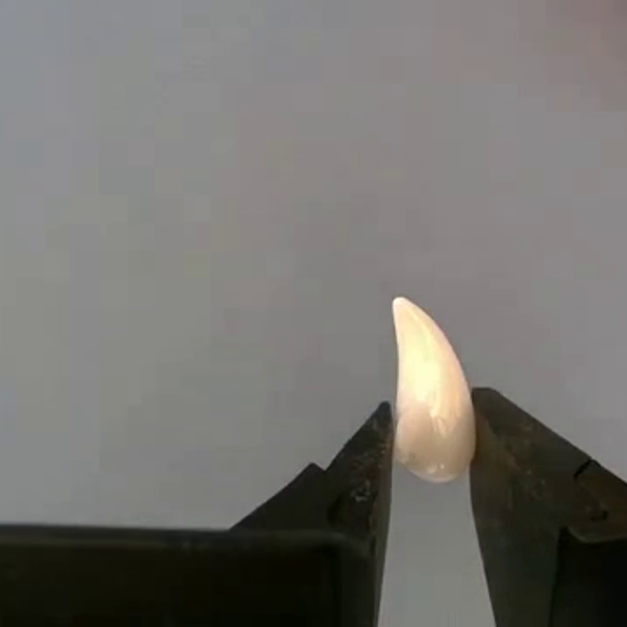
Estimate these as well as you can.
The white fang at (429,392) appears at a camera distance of 11 centimeters.
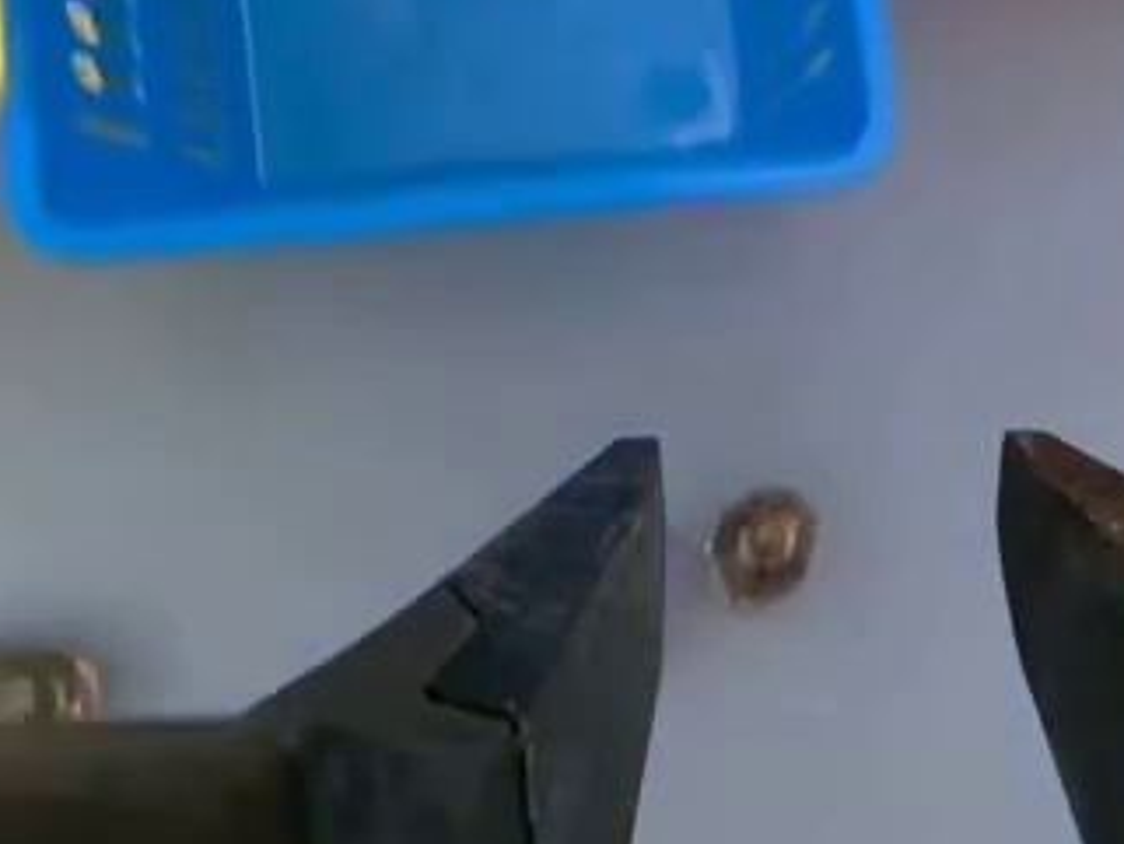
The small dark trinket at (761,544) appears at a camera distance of 19 centimeters.
